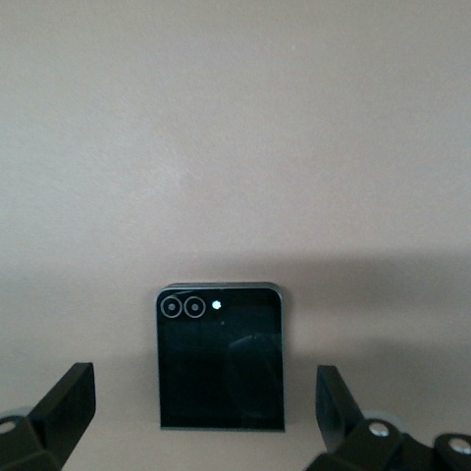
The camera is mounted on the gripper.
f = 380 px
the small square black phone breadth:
72 millimeters
